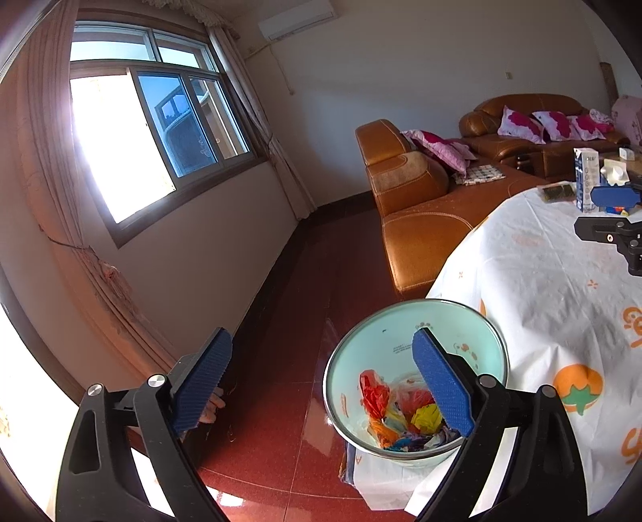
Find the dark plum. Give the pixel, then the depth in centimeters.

The camera can't see the dark plum from here.

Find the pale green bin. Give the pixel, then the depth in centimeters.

x=478, y=321, 26 centimetres

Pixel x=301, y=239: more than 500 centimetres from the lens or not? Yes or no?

no

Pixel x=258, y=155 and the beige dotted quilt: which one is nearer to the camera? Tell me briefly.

I can't spot any beige dotted quilt.

